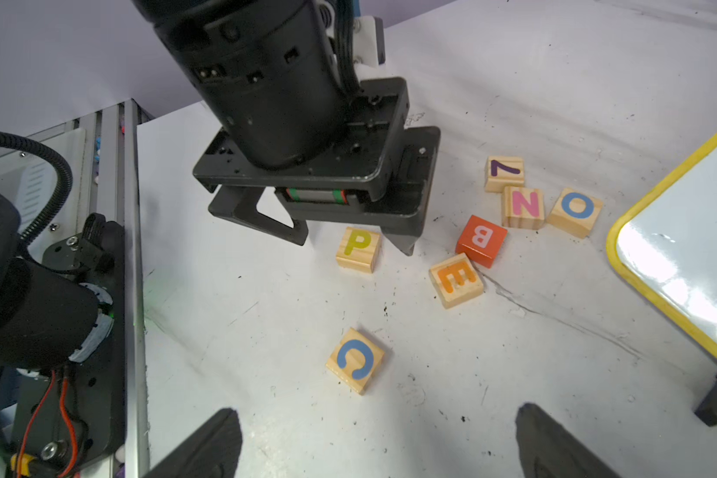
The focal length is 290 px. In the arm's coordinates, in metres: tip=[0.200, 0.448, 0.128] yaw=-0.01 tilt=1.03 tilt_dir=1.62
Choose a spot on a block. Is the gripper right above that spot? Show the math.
Block: at (354, 361)
Going straight down, the gripper lands at: (390, 438)
Offset right in the picture ≈ -0.022 m
Offset up in the picture ≈ 0.041 m
Picture right, in the arm's axes = (cos(yaw), sin(yaw)) = (cos(-0.01), sin(-0.01)) = (1.000, -0.010)
Picture up, in the arm's axes = (-sin(yaw), cos(yaw)) = (0.010, 1.000)
Move = offset right × picture right + offset up × picture up = -0.022 × (1.000, -0.010) + 0.041 × (0.010, 1.000) = (-0.022, 0.041) m
New position = tip + move = (0.200, 0.448) + (-0.022, 0.041) = (0.178, 0.489) m
Length of the move = √((-0.022)² + 0.041²) = 0.047 m
Lined up (within 0.02 m)? 0.047 ≥ 0.02, so no
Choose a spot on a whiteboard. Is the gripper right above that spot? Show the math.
Whiteboard: at (708, 245)
Going straight down, the gripper lands at: (390, 438)
Offset right in the picture ≈ 0.194 m
Offset up in the picture ≈ 0.091 m
Picture right, in the arm's axes = (cos(yaw), sin(yaw)) = (cos(-0.01), sin(-0.01)) = (1.000, -0.010)
Picture up, in the arm's axes = (-sin(yaw), cos(yaw)) = (0.010, 1.000)
Move = offset right × picture right + offset up × picture up = 0.194 × (1.000, -0.010) + 0.091 × (0.010, 1.000) = (0.195, 0.089) m
New position = tip + move = (0.200, 0.448) + (0.195, 0.089) = (0.395, 0.537) m
Length of the move = √(0.195² + 0.089²) = 0.214 m
Lined up (within 0.02 m)? 0.214 ≥ 0.02, so no
